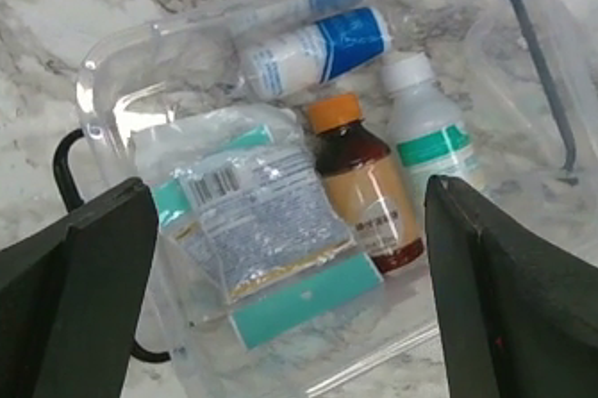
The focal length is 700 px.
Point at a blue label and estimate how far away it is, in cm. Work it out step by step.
Pixel: (354, 36)
Edges: (326, 50), (381, 32)
Apparent span = sqrt((381 - 326)^2 + (50 - 32)^2) = 58 px
Physical span: about 3.3 cm
Depth = focal length * physical span / apparent span = 700 * 3.3 / 58 = 39.8 cm
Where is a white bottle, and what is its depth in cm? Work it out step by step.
Pixel: (429, 138)
Edges: (389, 138), (461, 113)
Apparent span = sqrt((461 - 389)^2 + (138 - 113)^2) = 76 px
Physical span: about 4.3 cm
Depth = focal length * physical span / apparent span = 700 * 4.3 / 76 = 39.6 cm
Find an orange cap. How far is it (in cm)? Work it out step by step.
Pixel: (338, 111)
Edges: (309, 120), (360, 103)
Apparent span = sqrt((360 - 309)^2 + (120 - 103)^2) = 54 px
Physical span: about 3.0 cm
Depth = focal length * physical span / apparent span = 700 * 3.0 / 54 = 38.9 cm
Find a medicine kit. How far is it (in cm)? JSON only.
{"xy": [413, 41], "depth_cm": 44.0}
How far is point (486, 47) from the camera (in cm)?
45.3
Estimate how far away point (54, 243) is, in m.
0.102
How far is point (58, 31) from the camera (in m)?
0.383
